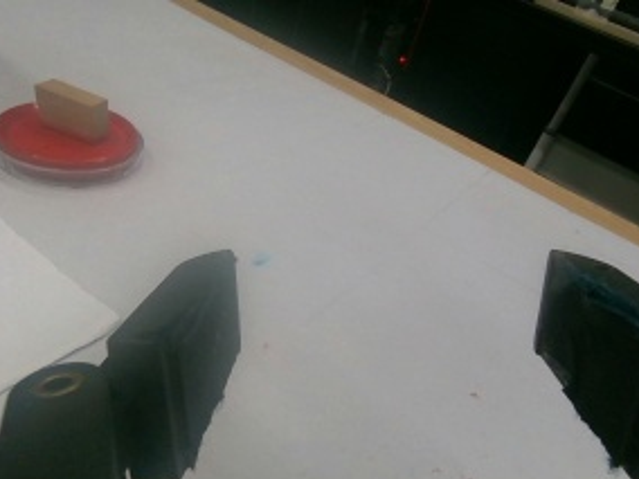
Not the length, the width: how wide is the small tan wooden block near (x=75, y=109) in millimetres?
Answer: 25 millimetres
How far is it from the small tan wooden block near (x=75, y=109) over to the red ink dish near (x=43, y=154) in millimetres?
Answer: 31 millimetres
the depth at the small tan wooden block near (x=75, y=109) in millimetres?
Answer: 269 millimetres
